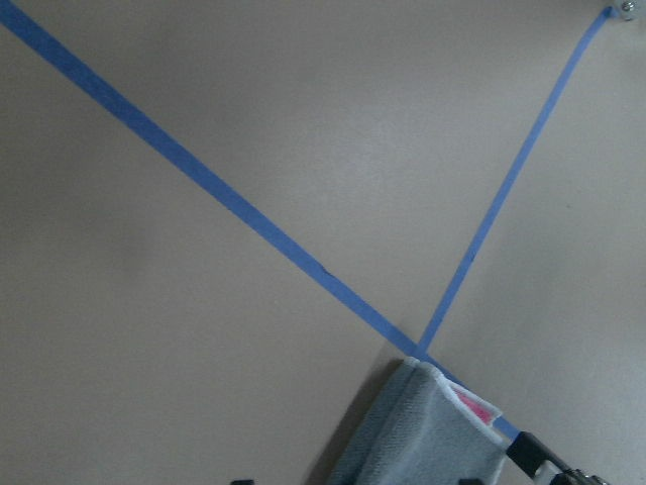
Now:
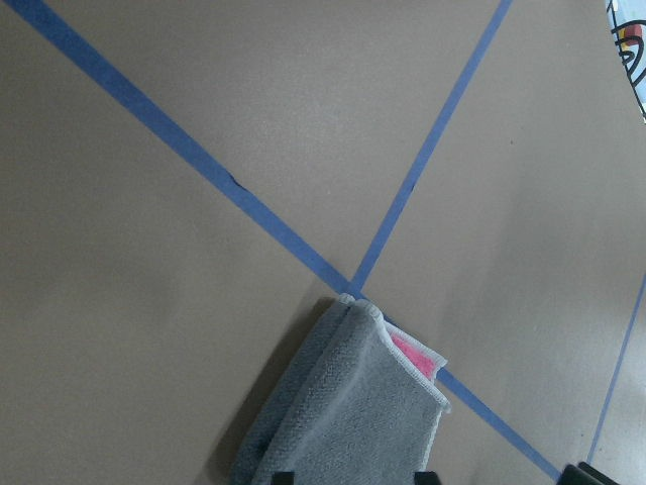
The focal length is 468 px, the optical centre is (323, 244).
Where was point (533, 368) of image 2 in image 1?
[589, 414]
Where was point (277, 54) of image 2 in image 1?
[357, 161]
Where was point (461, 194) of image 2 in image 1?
[519, 259]
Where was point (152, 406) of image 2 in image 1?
[259, 451]
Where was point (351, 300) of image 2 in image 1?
[417, 362]
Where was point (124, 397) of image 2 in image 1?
[239, 444]
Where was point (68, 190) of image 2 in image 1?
[203, 289]
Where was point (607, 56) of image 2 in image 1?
out of view
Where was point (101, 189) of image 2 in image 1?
[226, 286]
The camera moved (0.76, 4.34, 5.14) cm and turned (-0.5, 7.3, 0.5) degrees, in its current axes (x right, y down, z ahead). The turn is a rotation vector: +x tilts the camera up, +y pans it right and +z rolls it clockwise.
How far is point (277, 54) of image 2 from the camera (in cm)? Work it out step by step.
Match in image 1: (357, 161)
Lens distortion: small
Without the rotation = (357, 161) rotated by (0.5, -7.3, -0.5) degrees = (297, 157)
Shift in y = 157 - 54 = 103 px
Pixels from centre = 157 - 244 = -87 px
Depth = (focal length × move down - pixels from centre × move ahead) / shift = (468 × 4.34 - (-87) × 5.14) / 103 = (2031.12 - (-447.18)) / 103 = 2478.3 / 103 = 24.1 cm
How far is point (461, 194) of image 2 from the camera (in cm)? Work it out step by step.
Match in image 1: (519, 259)
Lens distortion: small
Without the rotation = (519, 259) rotated by (0.5, -7.3, -0.5) degrees = (452, 253)
Shift in y = 253 - 194 = 59 px
Pixels from centre = 253 - 244 = 9 px
Depth = (focal length × move down - pixels from centre × move ahead) / shift = (468 × 4.34 - 9 × 5.14) / 59 = (2031.12 - 46.26) / 59 = 1984.86 / 59 = 33.6 cm
